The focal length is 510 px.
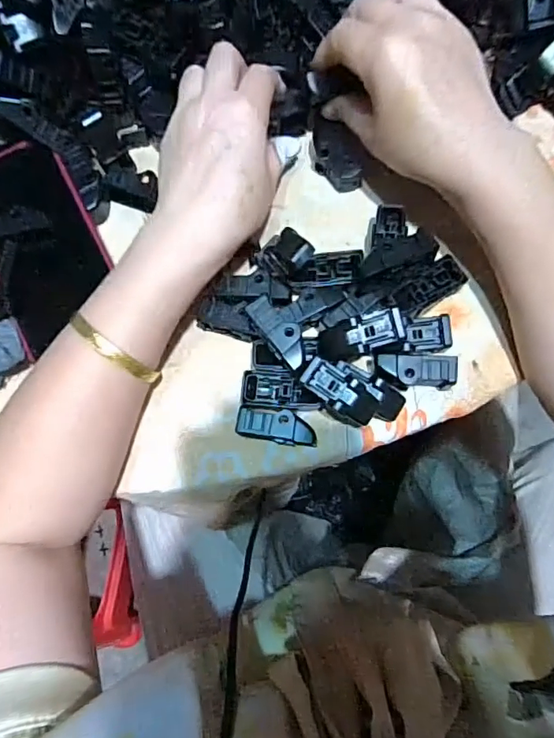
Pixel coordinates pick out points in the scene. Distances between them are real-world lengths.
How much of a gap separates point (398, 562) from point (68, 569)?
0.37 m

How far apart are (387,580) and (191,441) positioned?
1.012 ft

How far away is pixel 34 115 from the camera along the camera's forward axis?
367mm

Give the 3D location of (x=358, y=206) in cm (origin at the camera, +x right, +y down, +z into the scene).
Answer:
(5.6, -10.8, 36.3)

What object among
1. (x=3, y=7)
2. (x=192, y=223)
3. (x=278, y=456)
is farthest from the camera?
(x=3, y=7)

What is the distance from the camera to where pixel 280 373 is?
317 millimetres

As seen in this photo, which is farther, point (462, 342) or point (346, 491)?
point (346, 491)

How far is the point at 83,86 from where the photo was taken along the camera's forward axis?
14.37 inches

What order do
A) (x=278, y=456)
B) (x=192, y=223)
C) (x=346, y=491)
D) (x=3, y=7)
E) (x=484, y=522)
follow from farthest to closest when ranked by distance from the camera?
(x=346, y=491)
(x=484, y=522)
(x=3, y=7)
(x=278, y=456)
(x=192, y=223)

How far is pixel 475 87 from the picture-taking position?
296 millimetres

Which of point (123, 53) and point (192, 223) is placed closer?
point (192, 223)

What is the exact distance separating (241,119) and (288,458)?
0.640 feet

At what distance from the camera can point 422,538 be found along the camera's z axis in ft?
2.23

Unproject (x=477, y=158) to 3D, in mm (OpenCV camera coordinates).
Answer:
(107, -110, 287)

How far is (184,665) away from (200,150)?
0.28 meters

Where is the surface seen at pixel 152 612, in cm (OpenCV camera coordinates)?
(-13.7, 27.0, 53.6)

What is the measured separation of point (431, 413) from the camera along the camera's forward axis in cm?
32.2

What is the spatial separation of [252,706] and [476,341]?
0.26 m

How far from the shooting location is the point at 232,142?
0.961 ft

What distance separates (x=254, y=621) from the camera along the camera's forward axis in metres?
0.41

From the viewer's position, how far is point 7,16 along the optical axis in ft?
1.17

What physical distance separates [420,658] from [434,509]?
14.08 inches
